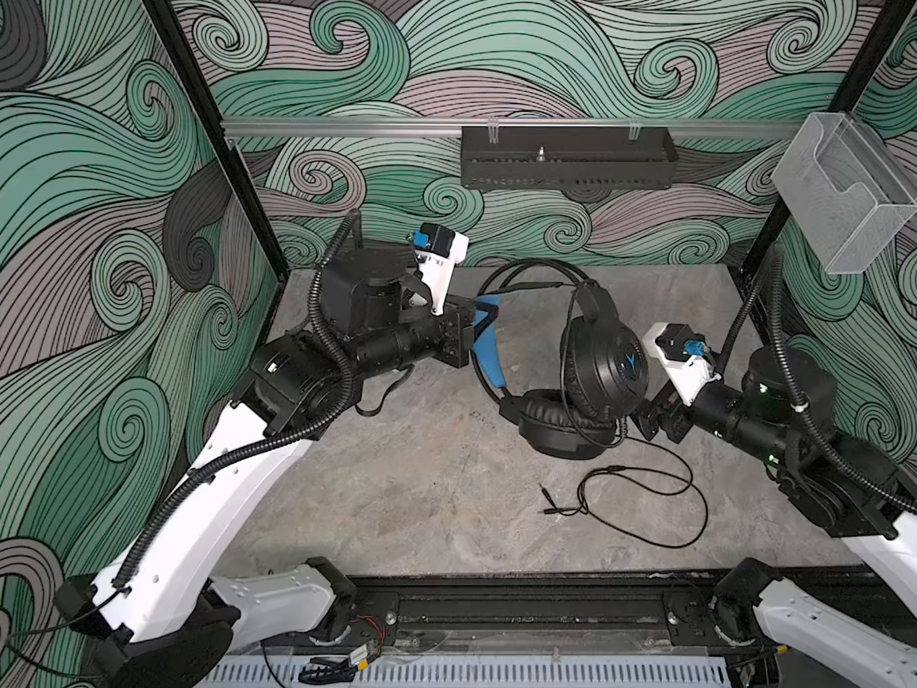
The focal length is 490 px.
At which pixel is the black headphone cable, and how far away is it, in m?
(581, 511), 0.854 m
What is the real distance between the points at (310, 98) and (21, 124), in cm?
46.3
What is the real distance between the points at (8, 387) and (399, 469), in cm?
55.8
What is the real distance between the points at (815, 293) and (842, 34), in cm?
49.3
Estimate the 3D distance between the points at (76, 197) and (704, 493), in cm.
108.0
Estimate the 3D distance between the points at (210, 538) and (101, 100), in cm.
67.7
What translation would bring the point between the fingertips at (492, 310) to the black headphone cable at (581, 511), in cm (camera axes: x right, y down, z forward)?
15.3, 34.9, 24.8
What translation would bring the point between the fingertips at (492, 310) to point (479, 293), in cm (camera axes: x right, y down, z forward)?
-1.6, -1.9, -2.6
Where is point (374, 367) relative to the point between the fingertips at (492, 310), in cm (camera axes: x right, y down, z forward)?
-11.2, 5.5, -13.5
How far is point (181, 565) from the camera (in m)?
0.372
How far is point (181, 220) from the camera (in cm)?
89.7
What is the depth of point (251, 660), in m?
0.713
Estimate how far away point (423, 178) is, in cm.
110.7
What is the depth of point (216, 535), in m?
0.389
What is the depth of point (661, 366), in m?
0.532
